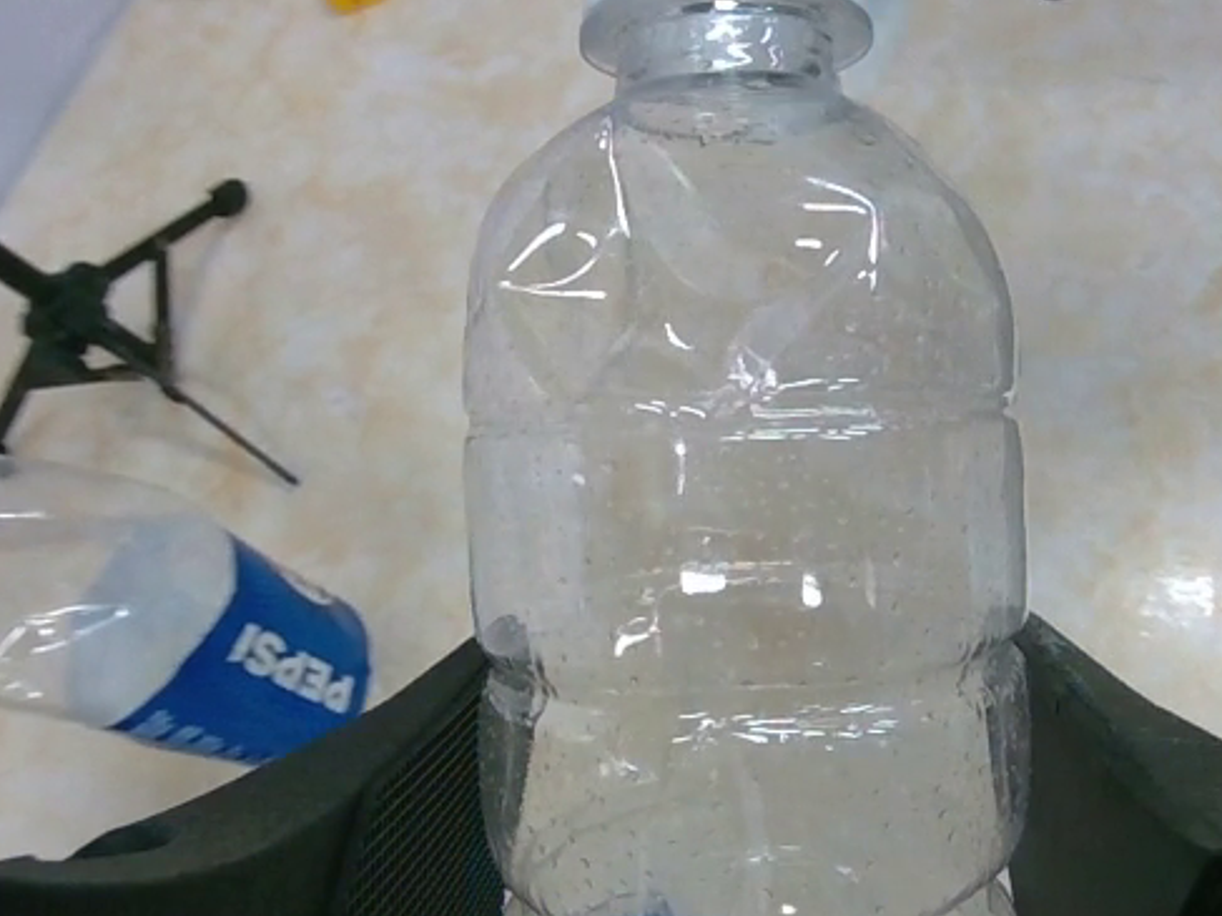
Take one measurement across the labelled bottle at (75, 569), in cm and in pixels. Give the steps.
Physical span: about 6.3 cm
Edges: (39, 712), (101, 471)
Span in pixels = sqrt((101 - 39)^2 + (712 - 471)^2) = 249 px
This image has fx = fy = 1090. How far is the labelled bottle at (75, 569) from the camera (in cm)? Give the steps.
Distance from the camera = focal length * physical span / span in pixels = 1090 * 6.3 / 249 = 27.6 cm
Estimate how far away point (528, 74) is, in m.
0.554
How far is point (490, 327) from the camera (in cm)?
10.3
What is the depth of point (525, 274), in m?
0.101
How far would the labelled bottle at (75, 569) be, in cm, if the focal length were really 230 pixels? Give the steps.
Distance from the camera = focal length * physical span / span in pixels = 230 * 6.3 / 249 = 5.8 cm
